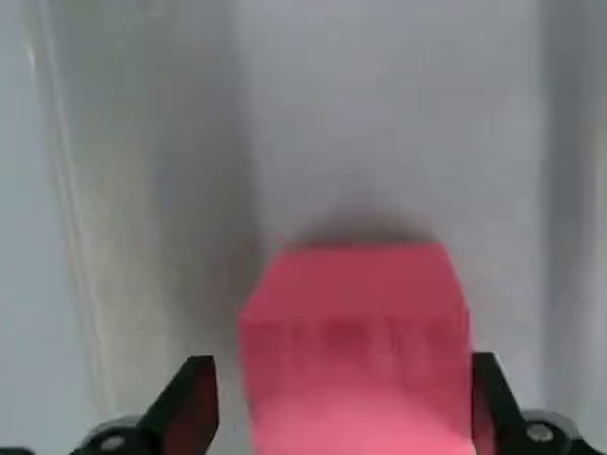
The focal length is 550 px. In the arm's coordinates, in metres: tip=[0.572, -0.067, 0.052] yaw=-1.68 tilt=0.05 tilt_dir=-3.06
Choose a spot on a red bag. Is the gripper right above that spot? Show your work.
Red bag: pixel (353, 360)
Spot straight below the gripper: (345, 368)
Gap right in the image ≈ 0.003 m
Gap up in the image ≈ 0.016 m
Image right, in the arm's axes = (cos(yaw), sin(yaw)) = (cos(-1.68), sin(-1.68)) = (-0.109, -0.994)
Image up, in the arm's axes = (-sin(yaw), cos(yaw)) = (0.994, -0.109)
Move = gap right × image right + gap up × image up = 0.003 × (-0.109, -0.994) + 0.016 × (0.994, -0.109) = (0.016, -0.005) m
Goal = tip + move = (0.572, -0.067) + (0.016, -0.005) = (0.588, -0.072) m
Length of the move = √(0.016² + (-0.005)²) = 0.017 m
Lined up (within 0.02 m)? 0.017 < 0.02, so yes
